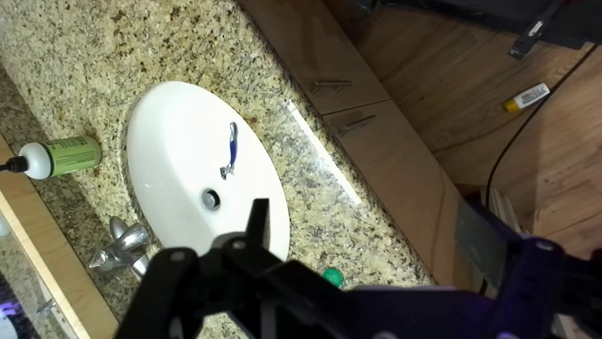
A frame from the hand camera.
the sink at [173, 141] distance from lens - 69.0 cm
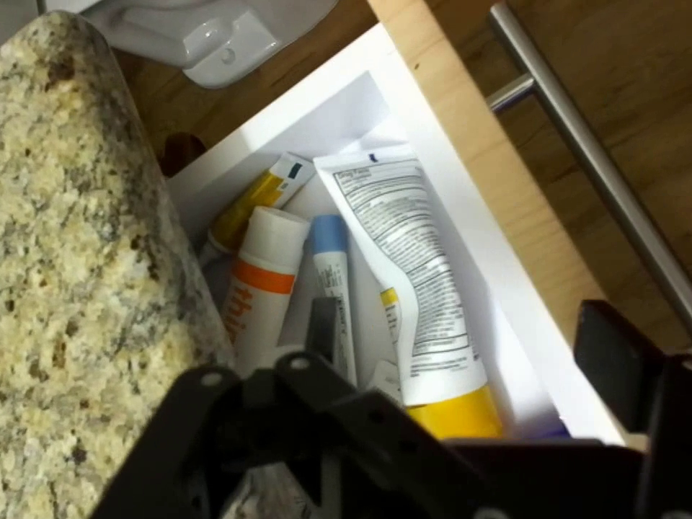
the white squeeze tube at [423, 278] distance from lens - 25.5 cm
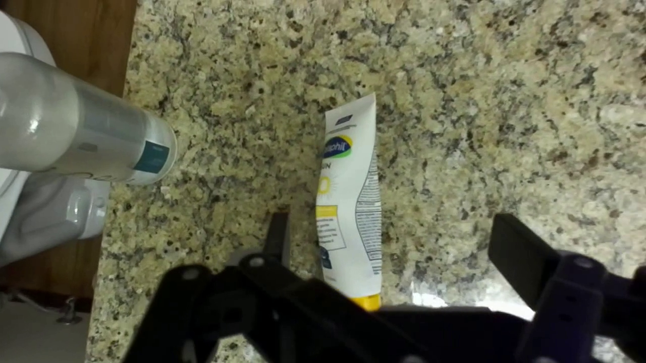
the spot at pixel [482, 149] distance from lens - 27.1 cm
